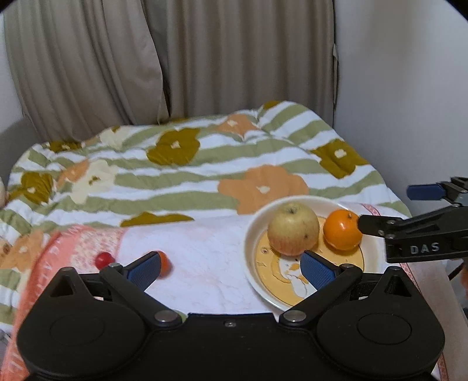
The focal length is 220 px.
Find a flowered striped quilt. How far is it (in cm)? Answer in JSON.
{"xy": [195, 168], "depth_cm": 80.5}
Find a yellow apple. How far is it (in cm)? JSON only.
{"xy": [293, 230], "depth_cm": 25.9}
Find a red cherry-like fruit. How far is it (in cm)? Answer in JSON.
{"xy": [103, 258], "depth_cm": 28.8}
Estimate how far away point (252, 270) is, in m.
0.264
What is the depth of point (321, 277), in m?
0.109
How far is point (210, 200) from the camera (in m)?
0.655
